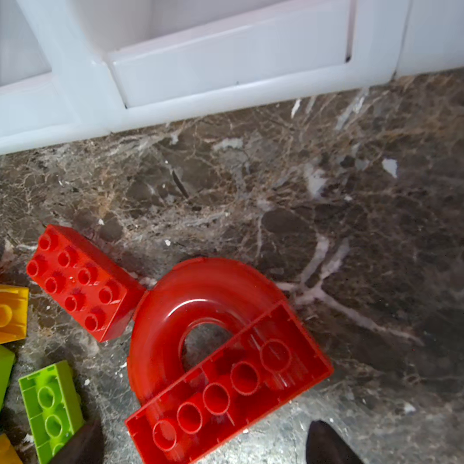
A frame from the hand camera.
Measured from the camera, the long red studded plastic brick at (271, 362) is 12.1 centimeters away.
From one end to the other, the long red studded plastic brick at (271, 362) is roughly 9.3 centimeters.
